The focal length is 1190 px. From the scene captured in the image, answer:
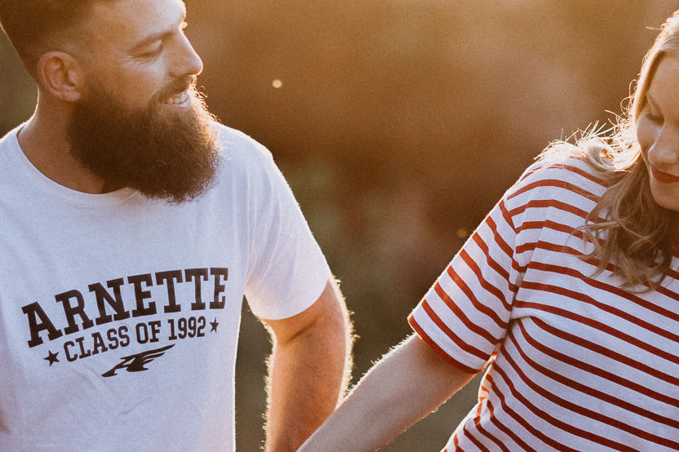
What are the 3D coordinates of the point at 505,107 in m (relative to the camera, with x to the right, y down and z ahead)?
(1.67, -1.19, 12.04)

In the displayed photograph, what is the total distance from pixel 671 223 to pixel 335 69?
1067cm

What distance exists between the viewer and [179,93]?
7.77 ft

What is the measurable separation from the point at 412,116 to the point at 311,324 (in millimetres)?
9814

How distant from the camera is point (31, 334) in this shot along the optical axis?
7.25 feet

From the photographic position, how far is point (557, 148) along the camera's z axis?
7.67 ft

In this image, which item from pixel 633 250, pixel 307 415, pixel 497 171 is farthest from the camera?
pixel 497 171

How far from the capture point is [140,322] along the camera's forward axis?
229 centimetres

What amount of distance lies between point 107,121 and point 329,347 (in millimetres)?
750

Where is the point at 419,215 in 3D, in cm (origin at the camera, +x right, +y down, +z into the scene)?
(80, -10, 1196)

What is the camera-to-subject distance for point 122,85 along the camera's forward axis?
7.57ft

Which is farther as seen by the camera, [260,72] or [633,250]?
[260,72]

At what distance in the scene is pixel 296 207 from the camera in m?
2.64

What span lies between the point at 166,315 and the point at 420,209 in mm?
9809

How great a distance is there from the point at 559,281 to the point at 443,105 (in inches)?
403

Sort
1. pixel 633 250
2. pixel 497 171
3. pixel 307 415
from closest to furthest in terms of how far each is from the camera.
pixel 633 250 < pixel 307 415 < pixel 497 171

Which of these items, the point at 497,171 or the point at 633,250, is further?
the point at 497,171

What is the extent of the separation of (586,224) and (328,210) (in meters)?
8.57

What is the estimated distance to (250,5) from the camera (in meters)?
12.9

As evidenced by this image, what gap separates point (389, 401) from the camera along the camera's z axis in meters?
2.27

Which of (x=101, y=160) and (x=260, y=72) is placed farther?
(x=260, y=72)

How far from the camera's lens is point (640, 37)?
471 inches

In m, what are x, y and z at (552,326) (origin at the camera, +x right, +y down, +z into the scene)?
(0.38, 0.18, 2.10)
